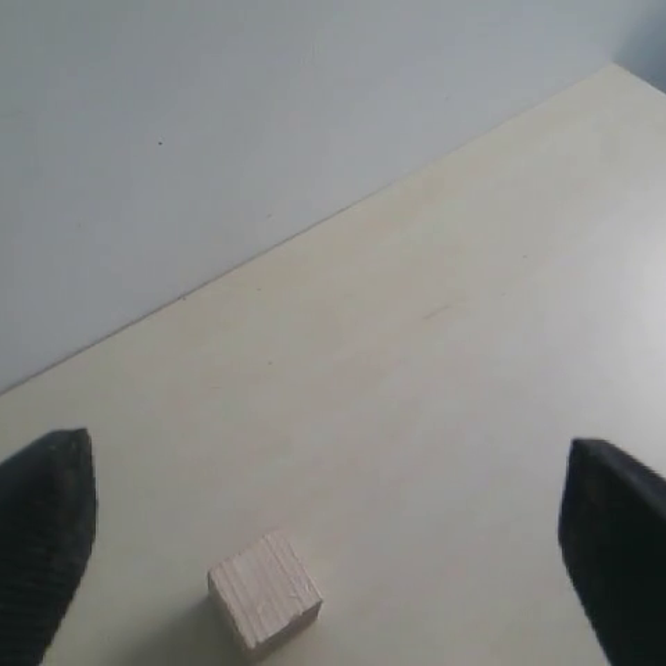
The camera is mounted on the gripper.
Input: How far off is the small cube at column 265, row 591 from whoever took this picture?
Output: The range from the camera to the small cube at column 265, row 591 is 38.8 centimeters.
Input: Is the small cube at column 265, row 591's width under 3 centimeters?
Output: no
